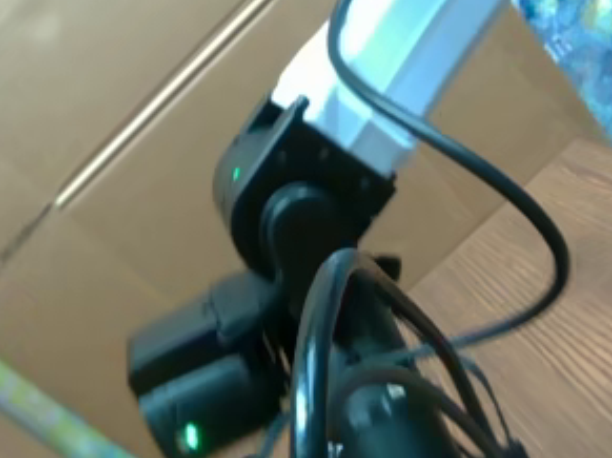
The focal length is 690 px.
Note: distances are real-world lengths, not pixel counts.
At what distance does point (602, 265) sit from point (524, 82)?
0.998 feet

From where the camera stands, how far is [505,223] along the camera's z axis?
0.93 metres

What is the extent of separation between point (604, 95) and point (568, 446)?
560mm

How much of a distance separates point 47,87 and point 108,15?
0.12 metres

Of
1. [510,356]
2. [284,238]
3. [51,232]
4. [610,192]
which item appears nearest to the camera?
[284,238]

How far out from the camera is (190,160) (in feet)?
2.90

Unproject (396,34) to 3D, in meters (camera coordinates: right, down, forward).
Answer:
(0.037, -0.080, 0.282)

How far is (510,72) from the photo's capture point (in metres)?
0.92

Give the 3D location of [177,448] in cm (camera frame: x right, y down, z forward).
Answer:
(-5.8, 10.0, 30.8)

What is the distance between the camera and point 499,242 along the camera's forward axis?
35.89 inches

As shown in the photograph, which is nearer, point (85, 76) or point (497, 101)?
point (85, 76)

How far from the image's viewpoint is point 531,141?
3.137ft

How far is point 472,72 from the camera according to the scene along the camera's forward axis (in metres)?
0.91

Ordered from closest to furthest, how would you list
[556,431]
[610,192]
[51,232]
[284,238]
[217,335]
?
[284,238]
[217,335]
[556,431]
[610,192]
[51,232]

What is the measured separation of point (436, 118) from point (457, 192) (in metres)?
0.11

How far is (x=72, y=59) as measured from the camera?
0.83 metres

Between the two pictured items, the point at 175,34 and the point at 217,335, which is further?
the point at 175,34

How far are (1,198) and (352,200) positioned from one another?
2.313 ft

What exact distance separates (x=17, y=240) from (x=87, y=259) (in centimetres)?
9.0

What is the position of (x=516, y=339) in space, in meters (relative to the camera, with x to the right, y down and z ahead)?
(0.234, 0.123, 0.758)

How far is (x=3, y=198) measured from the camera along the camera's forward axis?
86.7 cm

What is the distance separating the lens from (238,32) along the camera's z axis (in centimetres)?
84.1
